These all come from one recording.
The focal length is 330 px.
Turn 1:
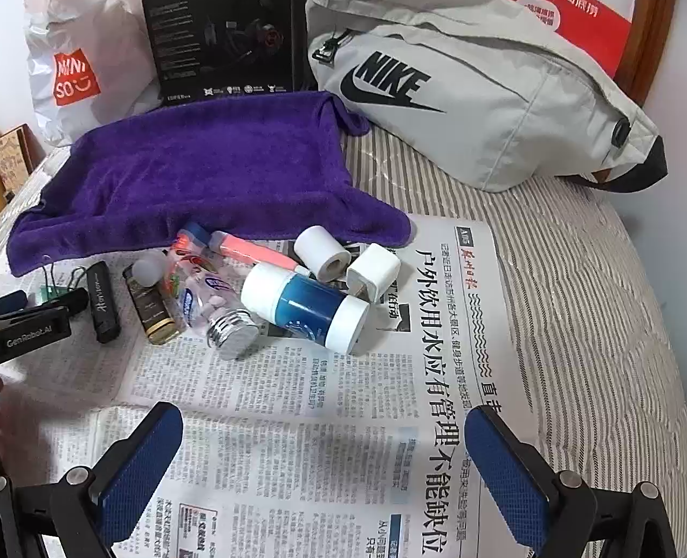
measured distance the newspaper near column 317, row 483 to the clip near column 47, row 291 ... 279 mm
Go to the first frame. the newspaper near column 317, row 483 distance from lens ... 155 mm
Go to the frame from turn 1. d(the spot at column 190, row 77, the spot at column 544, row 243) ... 506 mm
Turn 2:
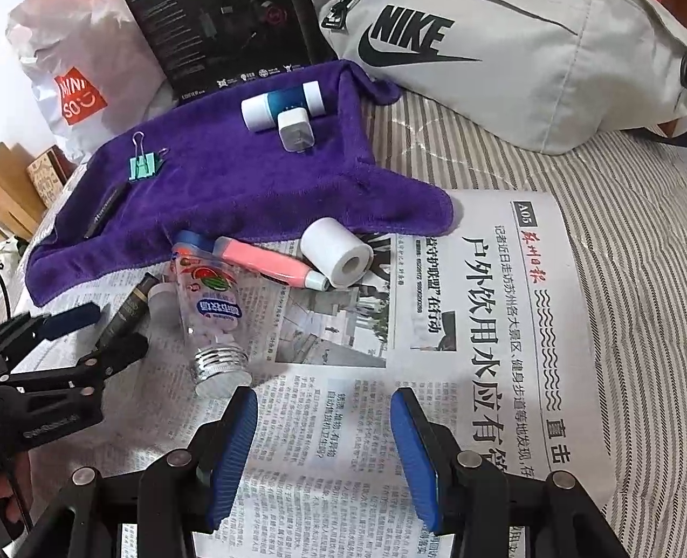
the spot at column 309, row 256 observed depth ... 188 mm
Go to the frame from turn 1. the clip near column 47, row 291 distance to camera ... 210 mm
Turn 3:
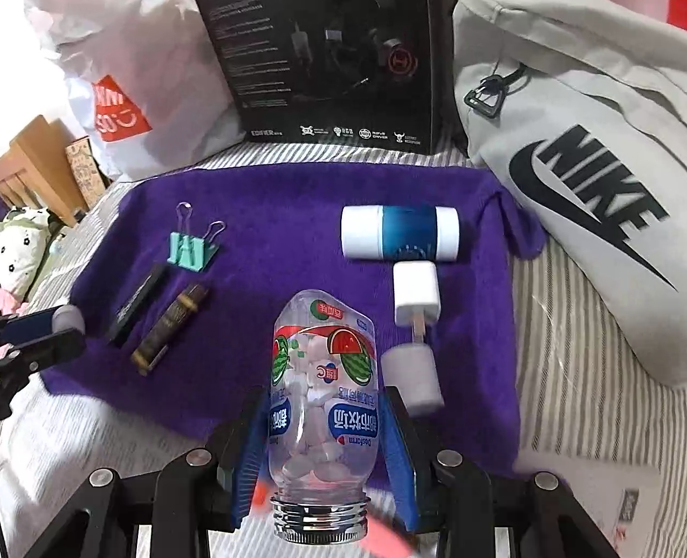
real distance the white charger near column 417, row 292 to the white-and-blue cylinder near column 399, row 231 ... 44 mm
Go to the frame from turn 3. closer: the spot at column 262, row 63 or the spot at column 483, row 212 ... The spot at column 483, row 212
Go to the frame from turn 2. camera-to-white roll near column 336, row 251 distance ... 174 mm
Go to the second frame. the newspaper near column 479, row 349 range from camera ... 156 mm
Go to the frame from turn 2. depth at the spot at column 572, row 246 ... 179 mm
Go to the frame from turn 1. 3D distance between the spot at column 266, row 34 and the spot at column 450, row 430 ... 475 mm
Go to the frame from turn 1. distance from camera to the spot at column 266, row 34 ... 345 mm
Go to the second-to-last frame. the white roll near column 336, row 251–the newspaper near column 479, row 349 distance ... 89 mm
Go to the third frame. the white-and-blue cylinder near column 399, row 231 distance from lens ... 203 mm
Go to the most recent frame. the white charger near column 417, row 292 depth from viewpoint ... 180 mm
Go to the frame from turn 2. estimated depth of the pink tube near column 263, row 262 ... 198 mm
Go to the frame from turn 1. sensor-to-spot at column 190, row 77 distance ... 389 mm
